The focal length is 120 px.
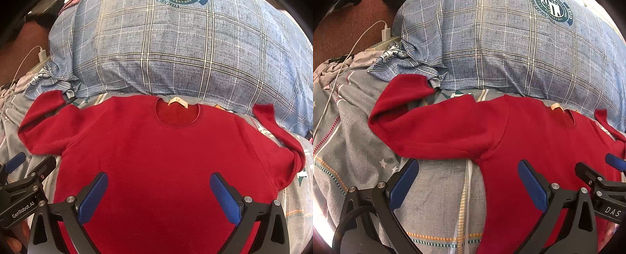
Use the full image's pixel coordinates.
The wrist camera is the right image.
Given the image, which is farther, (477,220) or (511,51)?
(511,51)

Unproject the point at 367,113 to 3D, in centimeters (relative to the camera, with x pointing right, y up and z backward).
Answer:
(-17.7, 2.6, -15.8)

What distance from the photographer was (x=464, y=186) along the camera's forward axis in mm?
138

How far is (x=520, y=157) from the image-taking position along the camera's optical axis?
0.16m

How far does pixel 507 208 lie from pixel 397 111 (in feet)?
0.79

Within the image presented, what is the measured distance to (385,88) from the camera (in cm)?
19.3

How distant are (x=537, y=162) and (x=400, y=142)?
0.21 m

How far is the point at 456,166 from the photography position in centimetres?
17.1

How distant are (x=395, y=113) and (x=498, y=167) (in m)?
0.20

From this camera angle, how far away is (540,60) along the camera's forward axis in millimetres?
246

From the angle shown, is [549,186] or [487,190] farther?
[487,190]

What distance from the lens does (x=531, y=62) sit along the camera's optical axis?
0.26 meters

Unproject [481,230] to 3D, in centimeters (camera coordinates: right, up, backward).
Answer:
(1.7, -12.4, -10.7)

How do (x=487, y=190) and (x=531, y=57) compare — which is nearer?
(x=487, y=190)

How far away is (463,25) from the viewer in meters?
0.25

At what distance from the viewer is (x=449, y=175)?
0.16 metres

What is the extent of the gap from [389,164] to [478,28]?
380 millimetres
